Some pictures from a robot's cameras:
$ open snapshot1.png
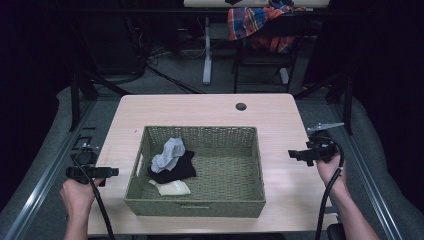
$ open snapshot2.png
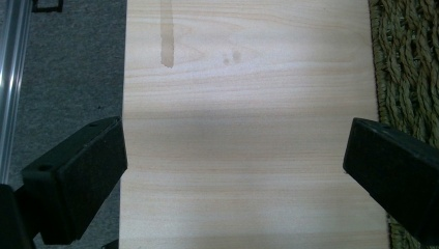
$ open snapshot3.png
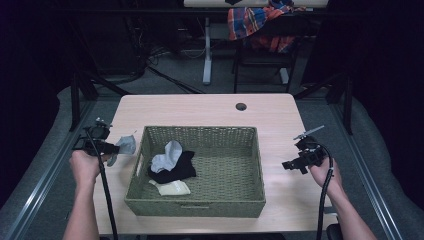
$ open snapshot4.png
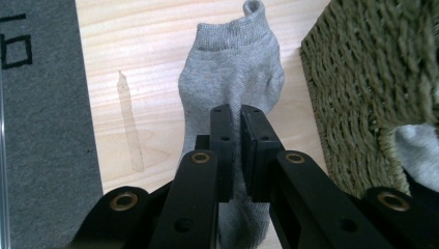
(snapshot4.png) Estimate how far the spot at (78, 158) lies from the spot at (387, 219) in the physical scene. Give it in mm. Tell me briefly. I get 933 millimeters.
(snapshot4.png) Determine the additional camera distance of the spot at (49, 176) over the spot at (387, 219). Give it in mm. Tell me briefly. About 736 millimeters.
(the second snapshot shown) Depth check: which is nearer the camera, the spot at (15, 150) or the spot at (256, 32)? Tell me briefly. The spot at (256, 32) is the nearer one.
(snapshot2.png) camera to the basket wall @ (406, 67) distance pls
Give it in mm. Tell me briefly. I'd estimate 143 millimeters.
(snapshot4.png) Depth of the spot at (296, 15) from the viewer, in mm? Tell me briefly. I'd estimate 211 millimeters.
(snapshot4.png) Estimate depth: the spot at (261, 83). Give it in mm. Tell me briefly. That's 145 millimeters.
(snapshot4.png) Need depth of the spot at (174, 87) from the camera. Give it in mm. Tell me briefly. The camera is 199 millimeters from the spot at (174, 87).
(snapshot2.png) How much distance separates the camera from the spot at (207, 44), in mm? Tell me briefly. It's roughly 172 millimeters from the lens.
